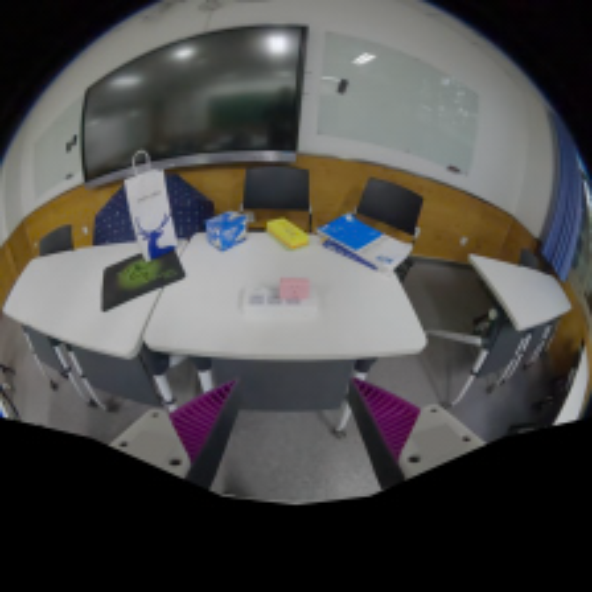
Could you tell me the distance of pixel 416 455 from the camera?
0.064 metres

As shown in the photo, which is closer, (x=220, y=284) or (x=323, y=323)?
(x=323, y=323)

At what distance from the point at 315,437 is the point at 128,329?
0.983 metres

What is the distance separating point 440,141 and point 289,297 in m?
1.964

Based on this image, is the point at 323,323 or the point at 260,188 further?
the point at 260,188

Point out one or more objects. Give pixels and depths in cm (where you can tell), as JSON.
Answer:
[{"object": "large dark screen", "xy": [191, 101]}, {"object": "blue box", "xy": [358, 239], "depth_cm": 80.4}, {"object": "upright sign", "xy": [146, 207], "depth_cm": 55.9}]

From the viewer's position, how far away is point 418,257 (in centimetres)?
221.6

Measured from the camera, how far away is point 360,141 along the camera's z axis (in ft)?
4.625

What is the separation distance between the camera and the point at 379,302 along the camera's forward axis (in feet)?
2.019

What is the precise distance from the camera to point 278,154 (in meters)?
1.373

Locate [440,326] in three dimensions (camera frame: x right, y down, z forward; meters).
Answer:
(1.178, 0.256, 1.619)

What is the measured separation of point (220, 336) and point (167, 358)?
0.311 metres

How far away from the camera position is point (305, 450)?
0.947m

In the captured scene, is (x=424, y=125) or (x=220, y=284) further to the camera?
(x=424, y=125)

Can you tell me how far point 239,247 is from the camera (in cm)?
75.2

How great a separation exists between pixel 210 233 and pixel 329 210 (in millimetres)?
1334

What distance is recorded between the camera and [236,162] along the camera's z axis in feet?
4.808

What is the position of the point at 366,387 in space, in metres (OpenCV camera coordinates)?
(0.045, 0.060, 0.138)
